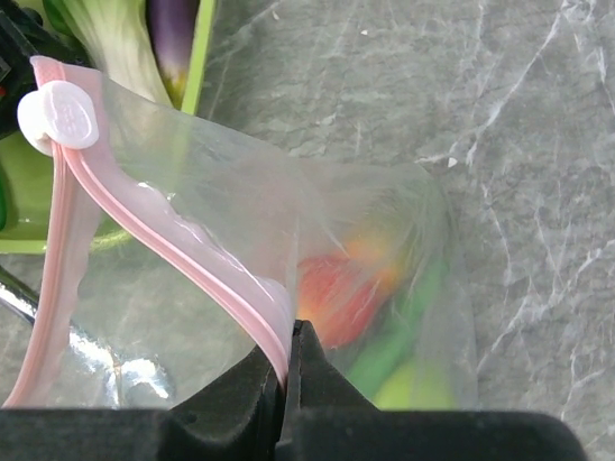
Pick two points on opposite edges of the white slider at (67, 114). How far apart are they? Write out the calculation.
Actual span ~ 1.7 cm
Edges: (20, 123), (93, 110)
Span in pixels = sqrt((93 - 20)**2 + (123 - 110)**2) = 74 px
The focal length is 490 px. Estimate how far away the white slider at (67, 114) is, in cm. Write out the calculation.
Distance from the camera = focal length * actual span / span in pixels = 490 * 1.7 / 74 = 11.3 cm
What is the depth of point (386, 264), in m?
0.365
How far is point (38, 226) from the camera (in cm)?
38.2
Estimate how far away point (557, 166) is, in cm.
40.7
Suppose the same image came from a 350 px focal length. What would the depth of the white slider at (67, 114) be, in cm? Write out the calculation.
Distance from the camera = focal length * actual span / span in pixels = 350 * 1.7 / 74 = 8.0 cm
